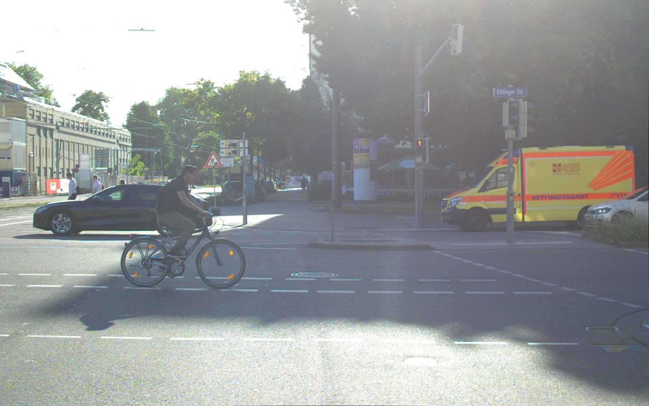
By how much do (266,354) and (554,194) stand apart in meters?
27.7

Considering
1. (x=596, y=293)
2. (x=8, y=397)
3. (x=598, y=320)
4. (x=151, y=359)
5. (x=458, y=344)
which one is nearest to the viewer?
(x=8, y=397)

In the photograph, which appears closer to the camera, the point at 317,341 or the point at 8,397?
the point at 8,397

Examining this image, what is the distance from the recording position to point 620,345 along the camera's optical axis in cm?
1158

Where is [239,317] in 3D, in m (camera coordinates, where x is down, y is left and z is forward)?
(1.36, 0.96, 13.43)

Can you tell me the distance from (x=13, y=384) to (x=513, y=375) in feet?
13.3

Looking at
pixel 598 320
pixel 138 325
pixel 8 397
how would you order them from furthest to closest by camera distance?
1. pixel 598 320
2. pixel 138 325
3. pixel 8 397

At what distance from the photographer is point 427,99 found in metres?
40.5

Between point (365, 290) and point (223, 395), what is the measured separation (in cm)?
824

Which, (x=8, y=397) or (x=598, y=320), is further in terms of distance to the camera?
(x=598, y=320)

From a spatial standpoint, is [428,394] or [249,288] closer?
[428,394]

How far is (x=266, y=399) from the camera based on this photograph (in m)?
8.53

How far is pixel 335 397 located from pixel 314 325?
4.18 m

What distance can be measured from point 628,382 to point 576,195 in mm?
28346

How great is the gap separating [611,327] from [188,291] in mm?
6095

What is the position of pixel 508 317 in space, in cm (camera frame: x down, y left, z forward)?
(141, -221, 1380)

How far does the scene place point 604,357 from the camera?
10835 millimetres

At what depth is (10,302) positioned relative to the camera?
14.4m

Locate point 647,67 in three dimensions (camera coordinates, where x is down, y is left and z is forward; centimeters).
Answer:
(-476, -1187, 4227)

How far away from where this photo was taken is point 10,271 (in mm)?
18698

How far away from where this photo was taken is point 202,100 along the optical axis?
79014 millimetres

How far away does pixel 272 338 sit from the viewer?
11.6m

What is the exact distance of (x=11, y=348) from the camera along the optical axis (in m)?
10.6
